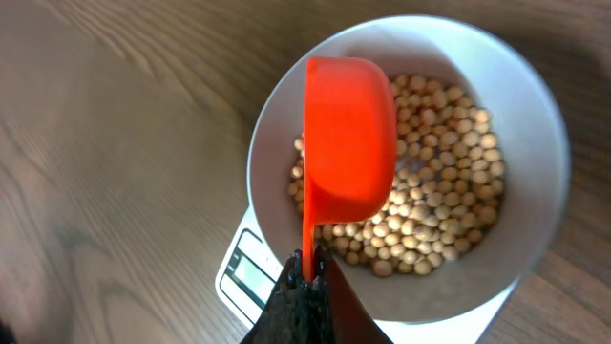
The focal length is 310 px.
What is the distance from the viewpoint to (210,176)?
0.271 meters

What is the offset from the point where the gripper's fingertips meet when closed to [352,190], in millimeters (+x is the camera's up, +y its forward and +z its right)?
(29, 0, 16)

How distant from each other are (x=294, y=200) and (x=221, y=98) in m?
0.155

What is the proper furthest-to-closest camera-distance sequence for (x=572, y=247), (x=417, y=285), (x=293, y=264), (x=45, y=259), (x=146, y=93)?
(x=45, y=259), (x=146, y=93), (x=572, y=247), (x=417, y=285), (x=293, y=264)

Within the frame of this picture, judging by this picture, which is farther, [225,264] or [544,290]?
[225,264]

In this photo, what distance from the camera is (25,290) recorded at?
1.268 feet

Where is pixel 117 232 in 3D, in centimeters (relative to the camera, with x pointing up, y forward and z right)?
(-6.5, 31.9, -19.1)

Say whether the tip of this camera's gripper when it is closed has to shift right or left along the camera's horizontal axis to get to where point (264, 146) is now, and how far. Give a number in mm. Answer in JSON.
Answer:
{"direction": "left", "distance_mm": 18}

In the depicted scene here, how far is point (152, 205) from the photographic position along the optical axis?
0.983ft

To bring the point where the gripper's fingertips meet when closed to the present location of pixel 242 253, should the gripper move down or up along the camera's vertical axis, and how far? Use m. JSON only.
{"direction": "down", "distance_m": 0.025}

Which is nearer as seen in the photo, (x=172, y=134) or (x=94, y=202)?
(x=172, y=134)

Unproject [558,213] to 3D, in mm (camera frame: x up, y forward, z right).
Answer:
(-13, 93, 78)

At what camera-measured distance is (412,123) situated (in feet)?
0.493

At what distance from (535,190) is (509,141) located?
0.025m

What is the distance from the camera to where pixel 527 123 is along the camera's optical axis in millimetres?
112

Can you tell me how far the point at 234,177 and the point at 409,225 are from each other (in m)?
0.158

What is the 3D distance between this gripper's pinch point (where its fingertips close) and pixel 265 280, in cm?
12.6

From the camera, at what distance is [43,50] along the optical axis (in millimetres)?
449

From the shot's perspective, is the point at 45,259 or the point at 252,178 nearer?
the point at 252,178

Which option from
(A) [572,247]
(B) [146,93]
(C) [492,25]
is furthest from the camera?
(B) [146,93]

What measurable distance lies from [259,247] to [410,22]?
0.161 metres

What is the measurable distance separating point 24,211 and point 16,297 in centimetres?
10.9

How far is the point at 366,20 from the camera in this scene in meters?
0.224

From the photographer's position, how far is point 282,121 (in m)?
0.157

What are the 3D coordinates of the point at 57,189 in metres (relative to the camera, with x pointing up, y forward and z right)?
(-0.024, 0.382, -0.305)

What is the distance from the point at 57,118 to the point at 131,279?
0.844ft

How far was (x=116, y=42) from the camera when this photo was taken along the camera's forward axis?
1.199ft
